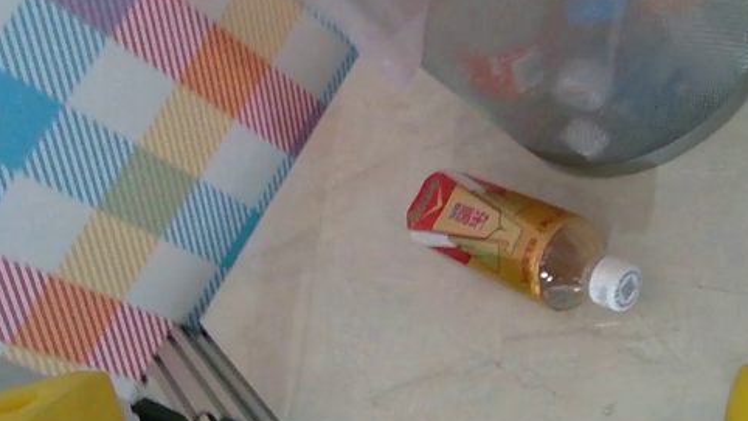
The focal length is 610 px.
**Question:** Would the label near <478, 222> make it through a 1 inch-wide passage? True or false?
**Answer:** false

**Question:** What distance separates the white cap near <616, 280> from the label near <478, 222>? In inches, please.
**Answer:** Around 4.1 inches, point to point.

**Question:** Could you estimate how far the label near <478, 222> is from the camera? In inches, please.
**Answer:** 16.7 inches.

